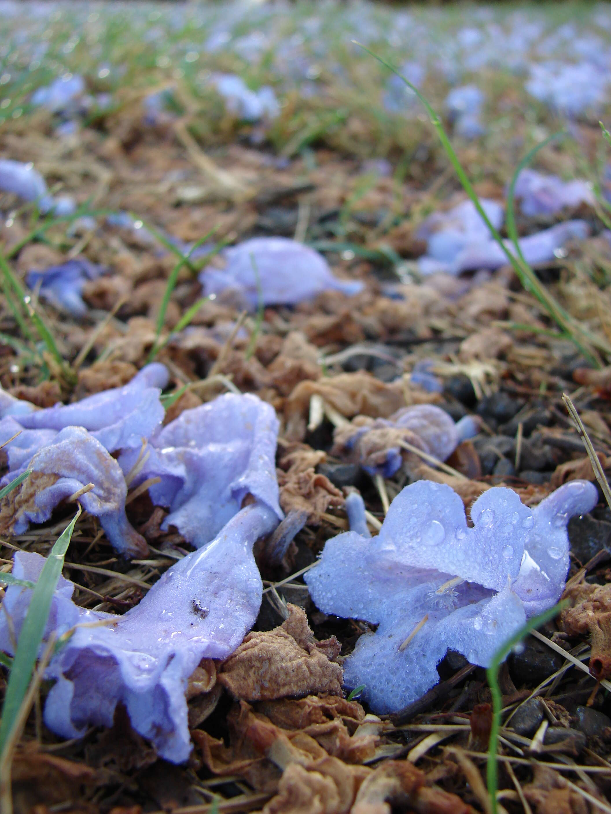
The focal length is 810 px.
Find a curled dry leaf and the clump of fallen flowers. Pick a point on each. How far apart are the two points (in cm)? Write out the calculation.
Curled dry leaf: at (282, 663), depth ~ 11.0 cm
Clump of fallen flowers: at (444, 580), depth ~ 11.9 cm
Gap in the image plane ~ 2.5 cm
Depth gap = 11.9 - 11.0 = 0.9 cm
Total distance = sqrt(gap in the image plane**2 + depth gap**2) = sqrt(2.5**2 + 0.9**2) = 2.7 cm
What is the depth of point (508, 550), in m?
0.114
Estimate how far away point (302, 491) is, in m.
0.135
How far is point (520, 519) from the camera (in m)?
0.115
